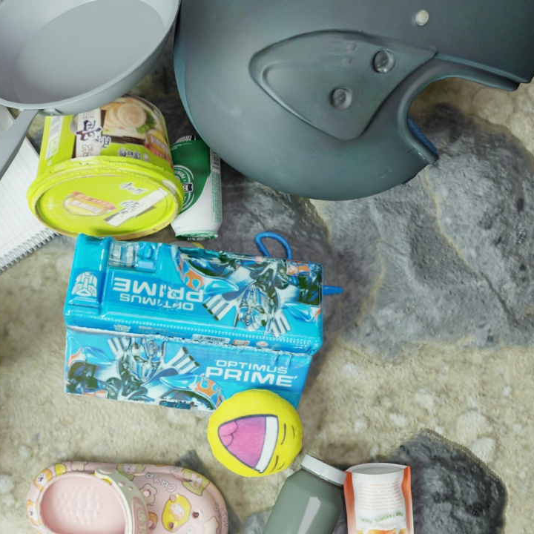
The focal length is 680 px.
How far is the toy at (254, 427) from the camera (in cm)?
66.6
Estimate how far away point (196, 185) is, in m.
0.666
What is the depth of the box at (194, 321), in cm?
65.6
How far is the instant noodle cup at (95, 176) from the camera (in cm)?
65.0
